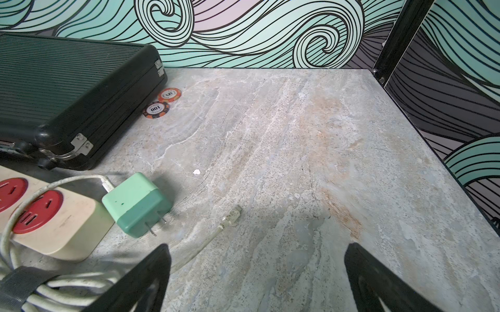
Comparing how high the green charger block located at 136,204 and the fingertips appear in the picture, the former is higher.
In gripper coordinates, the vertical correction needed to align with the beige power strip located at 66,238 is 37 mm down.
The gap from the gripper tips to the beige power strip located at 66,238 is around 167 mm.
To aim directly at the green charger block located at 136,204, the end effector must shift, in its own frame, down.
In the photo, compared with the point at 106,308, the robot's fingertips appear higher.
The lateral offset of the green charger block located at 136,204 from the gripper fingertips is 114 mm to the left.
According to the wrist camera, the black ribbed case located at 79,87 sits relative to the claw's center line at 61 mm up.
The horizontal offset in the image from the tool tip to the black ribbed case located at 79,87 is 215 mm to the left.
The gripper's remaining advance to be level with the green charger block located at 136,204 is 66 mm.
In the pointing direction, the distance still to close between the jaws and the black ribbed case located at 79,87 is 159 mm.
